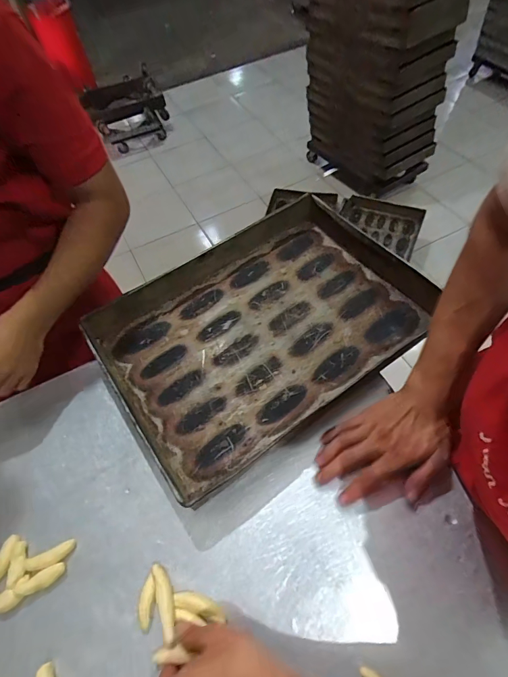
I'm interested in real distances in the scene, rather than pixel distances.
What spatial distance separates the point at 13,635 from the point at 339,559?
1.321ft

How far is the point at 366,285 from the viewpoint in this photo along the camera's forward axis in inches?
27.23

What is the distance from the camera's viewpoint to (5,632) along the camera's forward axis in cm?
45.0

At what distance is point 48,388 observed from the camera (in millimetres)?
636

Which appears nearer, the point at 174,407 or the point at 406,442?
the point at 406,442

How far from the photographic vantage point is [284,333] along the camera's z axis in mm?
650

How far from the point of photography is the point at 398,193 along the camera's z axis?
6.686 feet

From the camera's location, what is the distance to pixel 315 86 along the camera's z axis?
6.518 ft

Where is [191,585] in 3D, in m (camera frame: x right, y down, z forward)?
(-0.077, 0.304, 0.463)

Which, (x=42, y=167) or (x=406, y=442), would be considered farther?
(x=42, y=167)

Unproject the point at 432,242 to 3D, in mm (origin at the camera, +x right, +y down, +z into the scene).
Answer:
(914, -492, 1920)

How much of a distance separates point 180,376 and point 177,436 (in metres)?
0.103

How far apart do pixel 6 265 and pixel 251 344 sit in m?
0.458

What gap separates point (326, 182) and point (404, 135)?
0.526 meters

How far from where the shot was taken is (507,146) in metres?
2.093

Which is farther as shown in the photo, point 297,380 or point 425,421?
point 297,380

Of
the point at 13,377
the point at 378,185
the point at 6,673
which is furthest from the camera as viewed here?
the point at 378,185

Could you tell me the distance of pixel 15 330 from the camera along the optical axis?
20.80 inches

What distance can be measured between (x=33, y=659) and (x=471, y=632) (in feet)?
1.644

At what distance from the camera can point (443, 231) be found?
6.306 ft

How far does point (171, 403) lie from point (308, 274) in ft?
1.147

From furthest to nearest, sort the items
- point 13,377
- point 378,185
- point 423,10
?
point 378,185, point 423,10, point 13,377

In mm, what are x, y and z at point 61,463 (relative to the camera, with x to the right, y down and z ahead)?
(-285, 184, 555)
